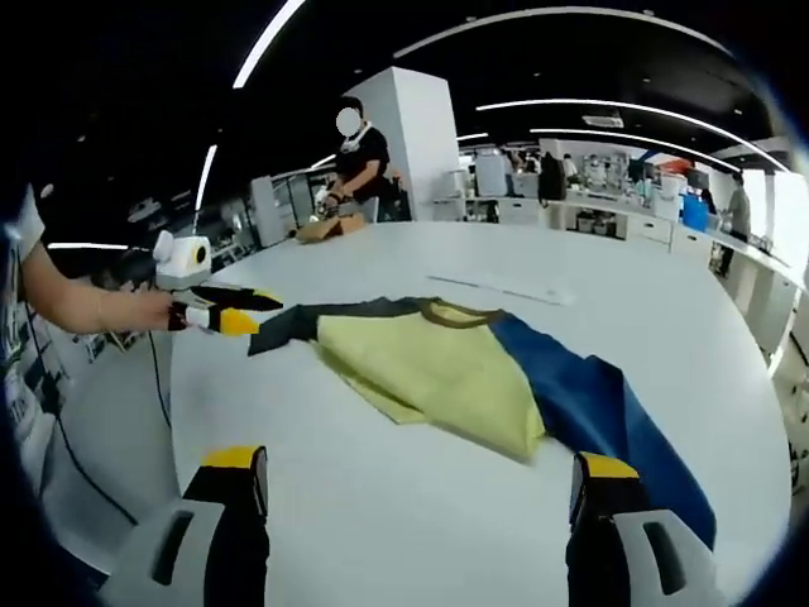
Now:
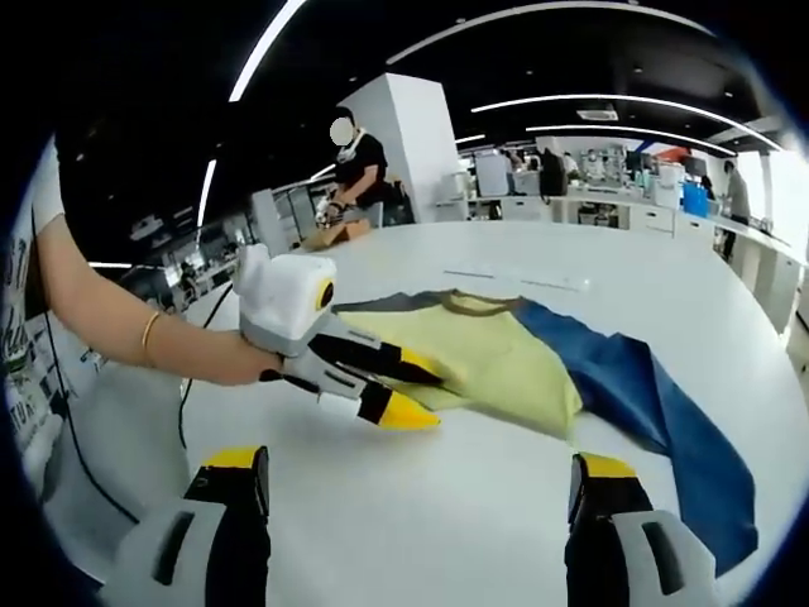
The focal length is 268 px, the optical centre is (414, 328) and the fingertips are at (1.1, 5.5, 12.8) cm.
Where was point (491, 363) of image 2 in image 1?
[461, 379]
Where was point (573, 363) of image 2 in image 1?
[540, 385]
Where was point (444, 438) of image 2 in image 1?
[409, 451]
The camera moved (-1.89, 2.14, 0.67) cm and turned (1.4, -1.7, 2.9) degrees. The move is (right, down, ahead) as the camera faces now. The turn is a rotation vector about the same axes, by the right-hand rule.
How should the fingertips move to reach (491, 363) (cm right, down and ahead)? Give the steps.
Match in image 1: (461, 379)
Lens distortion: small
Corrected for the turn = (461, 379) rotated by (-1.4, 1.7, -2.9) degrees = (472, 383)
Disparity in y = 383 - 363 = 20 px
Pixels from centre = 383 - 328 = 55 px
Depth = (focal length * move down - pixels from centre * move ahead) / disparity = (268 * 2.14 - 55 * 0.67) / 20 = (573.52 - 36.85) / 20 = 536.67 / 20 = 26.8 cm
Right of the camera ~ 7.9 cm
Down from the camera ~ 3.6 cm
From the fingertips = (right, down, depth) - fingertips = (7.9, 3.6, 26.8) - (1.1, 5.5, 12.8) = (6.8, -1.9, 14.0) cm
Between the fingers? no
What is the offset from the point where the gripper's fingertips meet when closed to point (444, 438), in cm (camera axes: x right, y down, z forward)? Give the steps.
Match in image 1: (409, 451)
Lens distortion: too large to triangulate
Estimated depth ~ 20.4 cm
Right of the camera ~ 2.4 cm
Down from the camera ~ 8.9 cm
From the fingertips = (right, down, depth) - fingertips = (2.4, 8.9, 20.4) - (1.1, 5.5, 12.8) = (1.3, 3.4, 7.6) cm
Between the fingers? no
